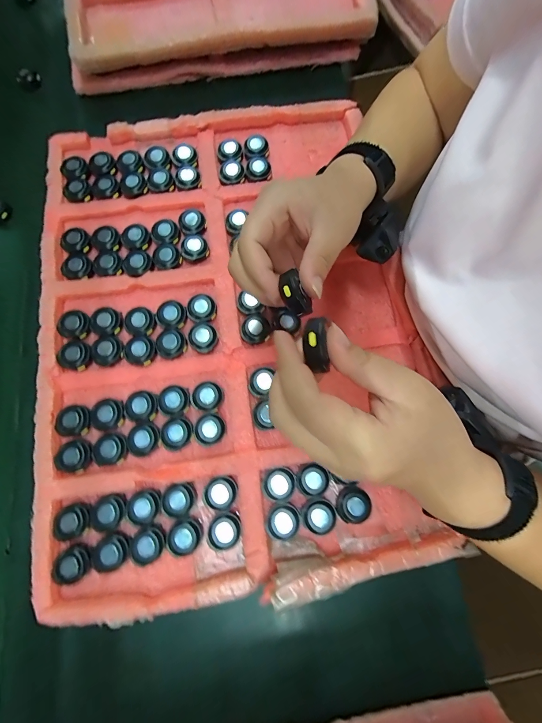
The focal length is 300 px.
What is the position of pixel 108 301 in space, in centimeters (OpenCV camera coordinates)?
(-17.3, -6.4, 31.9)

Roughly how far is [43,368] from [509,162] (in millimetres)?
410

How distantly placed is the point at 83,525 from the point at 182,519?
0.086 m

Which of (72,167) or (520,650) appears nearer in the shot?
(72,167)

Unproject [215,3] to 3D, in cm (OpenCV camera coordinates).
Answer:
(-7.0, -45.1, 37.7)

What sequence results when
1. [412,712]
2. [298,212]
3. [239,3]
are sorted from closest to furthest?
[298,212] → [412,712] → [239,3]

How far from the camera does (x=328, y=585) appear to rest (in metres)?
0.239

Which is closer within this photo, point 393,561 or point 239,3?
point 393,561

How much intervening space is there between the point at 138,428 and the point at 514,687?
2.279ft

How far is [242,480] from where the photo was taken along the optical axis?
27.0cm

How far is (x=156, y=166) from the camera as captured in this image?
0.346 meters

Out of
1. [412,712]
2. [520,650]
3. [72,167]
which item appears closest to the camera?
[412,712]

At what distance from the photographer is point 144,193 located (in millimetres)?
342

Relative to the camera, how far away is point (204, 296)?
1.002ft

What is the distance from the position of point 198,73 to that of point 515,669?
39.88 inches

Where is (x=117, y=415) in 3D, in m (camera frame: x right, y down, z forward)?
(-0.143, 0.050, 0.279)

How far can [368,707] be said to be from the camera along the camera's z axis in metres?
0.248

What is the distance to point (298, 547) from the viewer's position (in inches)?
10.26

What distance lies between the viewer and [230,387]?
0.289m

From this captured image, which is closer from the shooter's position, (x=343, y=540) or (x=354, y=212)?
(x=354, y=212)

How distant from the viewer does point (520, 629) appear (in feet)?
1.771

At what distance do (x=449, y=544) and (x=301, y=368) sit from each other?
9.00 inches

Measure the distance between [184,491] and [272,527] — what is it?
0.083 meters
